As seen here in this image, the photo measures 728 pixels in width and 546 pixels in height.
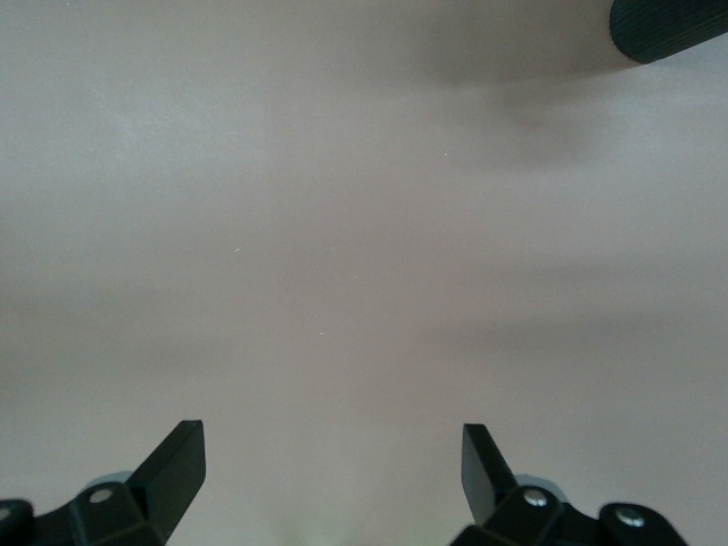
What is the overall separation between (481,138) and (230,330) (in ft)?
1.307

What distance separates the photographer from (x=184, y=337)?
581 mm

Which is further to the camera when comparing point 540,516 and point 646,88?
point 646,88

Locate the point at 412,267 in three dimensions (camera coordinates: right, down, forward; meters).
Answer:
(0.057, -0.009, 0.557)

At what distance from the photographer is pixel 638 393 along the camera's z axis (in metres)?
0.589

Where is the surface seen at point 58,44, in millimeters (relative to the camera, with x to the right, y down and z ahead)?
(-357, -267, 506)

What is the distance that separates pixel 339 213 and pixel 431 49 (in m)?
0.216

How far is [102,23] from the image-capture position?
1.641ft

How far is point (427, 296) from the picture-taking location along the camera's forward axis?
0.564 metres

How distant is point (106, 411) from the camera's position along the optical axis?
607 mm

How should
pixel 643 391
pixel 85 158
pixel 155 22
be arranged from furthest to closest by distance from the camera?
pixel 643 391 → pixel 85 158 → pixel 155 22

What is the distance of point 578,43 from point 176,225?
52.3cm

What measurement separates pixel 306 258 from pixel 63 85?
13.81 inches

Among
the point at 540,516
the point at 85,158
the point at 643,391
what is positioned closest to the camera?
the point at 540,516

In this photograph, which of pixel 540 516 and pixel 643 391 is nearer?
pixel 540 516

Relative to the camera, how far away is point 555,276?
1.826ft

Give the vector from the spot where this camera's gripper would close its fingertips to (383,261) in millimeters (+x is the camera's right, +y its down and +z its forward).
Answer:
(32, -77, 392)

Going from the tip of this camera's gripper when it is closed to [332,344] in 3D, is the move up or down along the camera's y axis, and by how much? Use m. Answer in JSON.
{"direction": "down", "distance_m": 0.031}

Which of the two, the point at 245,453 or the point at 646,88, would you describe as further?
the point at 245,453

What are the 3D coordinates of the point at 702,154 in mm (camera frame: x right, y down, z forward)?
(402, -145, 523)

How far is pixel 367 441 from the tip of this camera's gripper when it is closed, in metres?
0.479

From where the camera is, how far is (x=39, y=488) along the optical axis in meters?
0.635

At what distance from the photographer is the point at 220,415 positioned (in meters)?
0.605

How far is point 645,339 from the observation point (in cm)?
57.3

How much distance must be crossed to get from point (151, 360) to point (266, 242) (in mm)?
228

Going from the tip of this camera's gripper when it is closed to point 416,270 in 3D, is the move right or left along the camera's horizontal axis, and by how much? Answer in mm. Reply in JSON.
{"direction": "right", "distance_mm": 74}

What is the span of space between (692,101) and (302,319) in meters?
0.537
